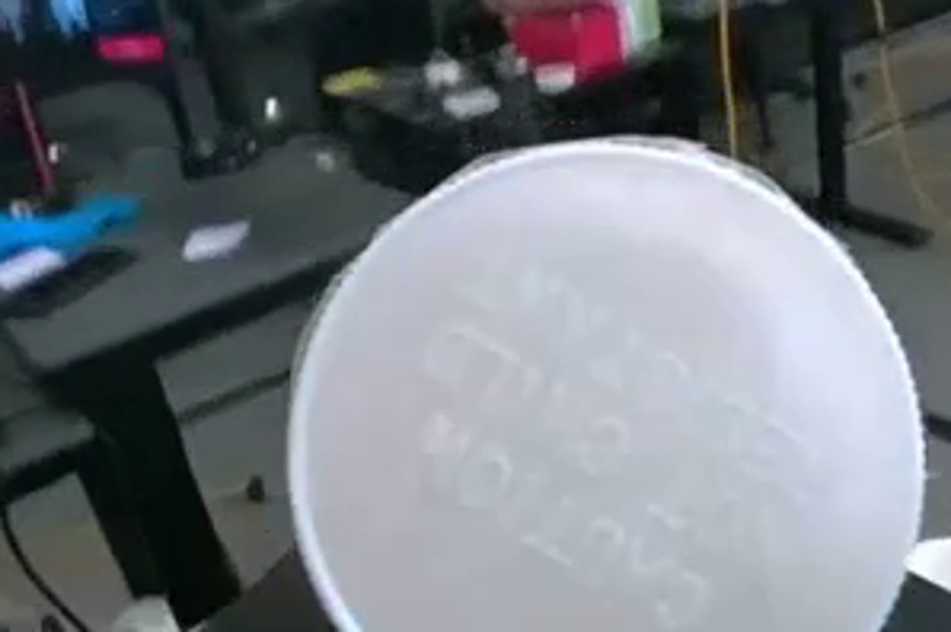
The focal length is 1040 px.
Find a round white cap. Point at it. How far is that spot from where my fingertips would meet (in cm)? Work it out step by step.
Where the fingertips would meet: pixel (587, 545), depth: about 10.9 cm
Round white cap: pixel (604, 442), depth: about 7.5 cm
Forward = object depth - fingertip depth = 7.5 - 10.9 = -3.4 cm
Right of the fingertips: about -0.2 cm
Down from the fingertips: about -1.3 cm
Distance = sqrt(forward^2 + right^2 + down^2) = sqrt((-3.4)^2 + (-0.2)^2 + (-1.3)^2) = 3.6 cm
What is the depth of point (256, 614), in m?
0.079
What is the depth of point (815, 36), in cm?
303.6
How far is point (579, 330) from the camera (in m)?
0.075
